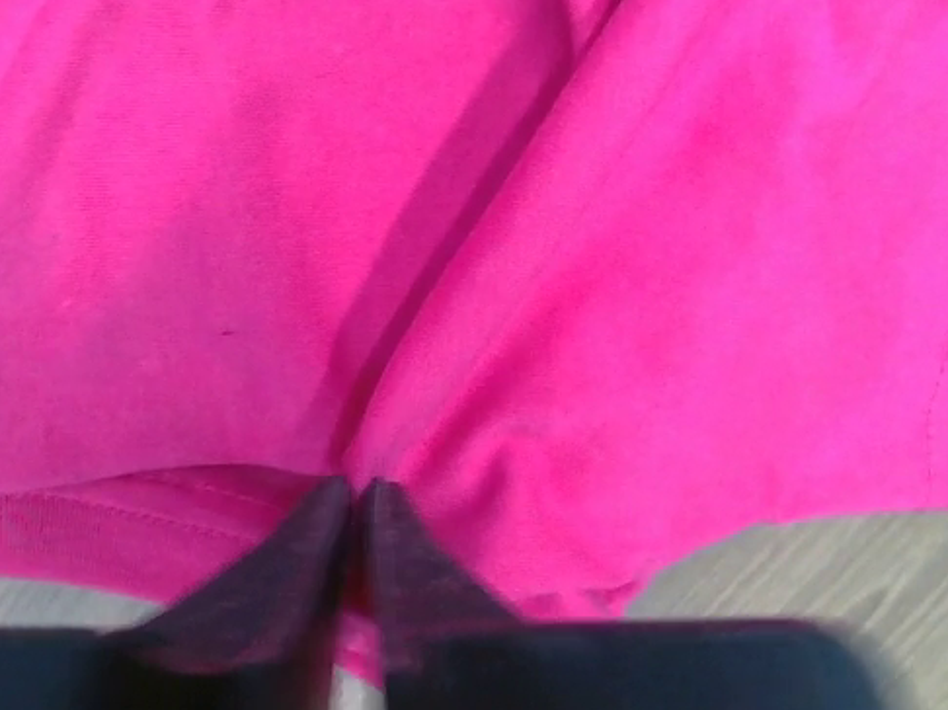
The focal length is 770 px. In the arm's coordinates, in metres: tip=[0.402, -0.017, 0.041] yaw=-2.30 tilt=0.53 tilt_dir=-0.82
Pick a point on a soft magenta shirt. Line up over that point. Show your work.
Soft magenta shirt: pixel (588, 236)
Spot straight below the gripper: (357, 469)
Offset right in the picture ≈ 0.046 m
Offset up in the picture ≈ 0.046 m
Picture right, in the arm's axes = (cos(yaw), sin(yaw)) = (cos(-2.30), sin(-2.30)) = (-0.666, -0.746)
Picture up, in the arm's axes = (-sin(yaw), cos(yaw)) = (0.746, -0.666)
Move = offset right · picture right + offset up · picture up = 0.046 · (-0.666, -0.746) + 0.046 · (0.746, -0.666) = (0.004, -0.065) m
Goal = tip + move = (0.402, -0.017) + (0.004, -0.065) = (0.406, -0.082) m
Length of the move = √(0.004² + (-0.065)²) = 0.065 m
Lined up to begin with (within 0.02 m)? 0.065 ≥ 0.02, so no
